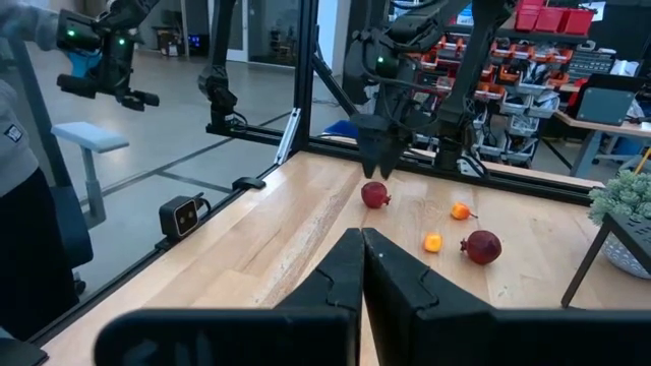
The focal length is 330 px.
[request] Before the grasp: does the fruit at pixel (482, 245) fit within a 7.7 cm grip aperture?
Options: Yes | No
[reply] Yes
